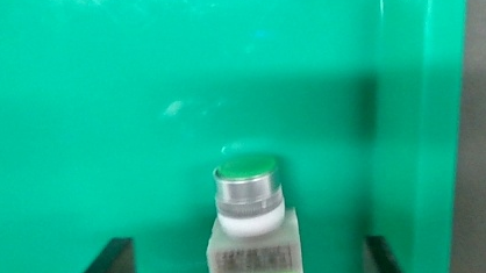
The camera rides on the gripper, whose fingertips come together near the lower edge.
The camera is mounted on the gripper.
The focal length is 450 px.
how much sideways and how much vertical for the gripper to target the green tray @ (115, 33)
Answer in a sentence.
=> The lateral and vertical move bringing the gripper in line with the green tray is 5.7 cm to the left and 8.8 cm up.
Estimate depth: the green tray. Answer in a sentence.
=> The depth of the green tray is 18.8 cm.
